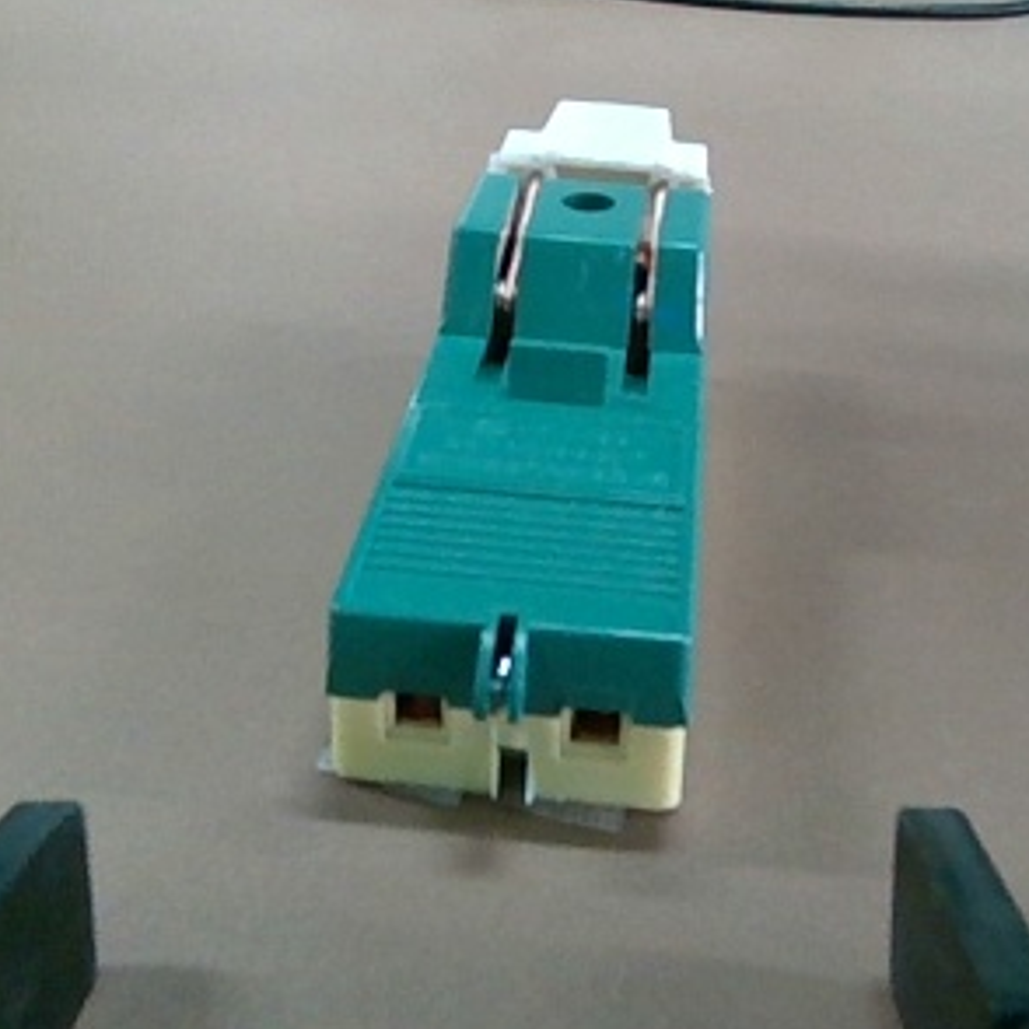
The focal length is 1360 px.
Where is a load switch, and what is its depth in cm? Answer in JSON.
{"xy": [526, 498], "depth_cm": 18.0}
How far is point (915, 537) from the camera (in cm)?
22.7
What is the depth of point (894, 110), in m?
0.446
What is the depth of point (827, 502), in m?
0.236
